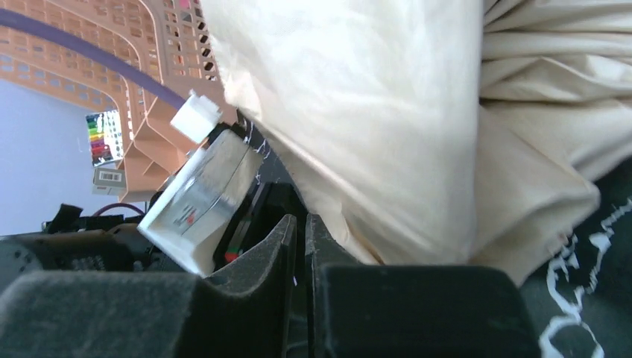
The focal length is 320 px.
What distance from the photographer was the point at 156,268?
0.673ft

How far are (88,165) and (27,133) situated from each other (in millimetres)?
114

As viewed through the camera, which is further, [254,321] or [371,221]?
[371,221]

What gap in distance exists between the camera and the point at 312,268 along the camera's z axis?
0.281 feet

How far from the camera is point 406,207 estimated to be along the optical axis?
15.3cm

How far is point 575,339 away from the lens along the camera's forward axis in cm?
16.2

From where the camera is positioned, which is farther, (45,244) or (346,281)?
(45,244)

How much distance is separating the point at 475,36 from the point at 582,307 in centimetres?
14.2

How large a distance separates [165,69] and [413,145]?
1.108ft

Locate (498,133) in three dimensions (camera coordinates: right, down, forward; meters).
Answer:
(0.089, -0.024, 0.157)

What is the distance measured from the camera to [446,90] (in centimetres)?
13.9

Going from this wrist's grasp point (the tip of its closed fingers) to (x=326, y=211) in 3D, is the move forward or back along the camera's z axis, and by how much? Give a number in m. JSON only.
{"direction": "forward", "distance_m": 0.037}

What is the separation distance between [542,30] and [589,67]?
0.095 ft

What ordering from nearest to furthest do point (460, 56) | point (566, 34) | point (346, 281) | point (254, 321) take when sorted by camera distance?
point (346, 281), point (254, 321), point (460, 56), point (566, 34)

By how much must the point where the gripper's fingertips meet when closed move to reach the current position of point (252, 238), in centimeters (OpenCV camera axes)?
(-2.8, 1.4, 3.3)

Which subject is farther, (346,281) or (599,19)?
(599,19)

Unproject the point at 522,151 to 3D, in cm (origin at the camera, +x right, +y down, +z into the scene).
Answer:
(9.7, -1.4, 15.2)

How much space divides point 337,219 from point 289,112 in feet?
0.211

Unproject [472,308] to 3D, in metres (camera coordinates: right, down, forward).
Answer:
(0.015, 0.012, 0.031)

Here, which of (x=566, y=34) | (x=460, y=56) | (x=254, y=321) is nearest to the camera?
(x=254, y=321)

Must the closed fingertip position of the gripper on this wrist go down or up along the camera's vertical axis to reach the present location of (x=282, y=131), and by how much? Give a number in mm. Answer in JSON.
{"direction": "up", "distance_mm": 45}

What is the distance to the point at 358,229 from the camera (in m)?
0.174

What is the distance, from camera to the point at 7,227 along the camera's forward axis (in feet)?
2.033

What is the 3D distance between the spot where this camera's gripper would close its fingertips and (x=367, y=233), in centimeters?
4.1

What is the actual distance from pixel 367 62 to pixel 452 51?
0.038 meters

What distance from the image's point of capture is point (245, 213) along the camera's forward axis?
19.4 centimetres

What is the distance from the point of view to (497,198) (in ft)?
0.490
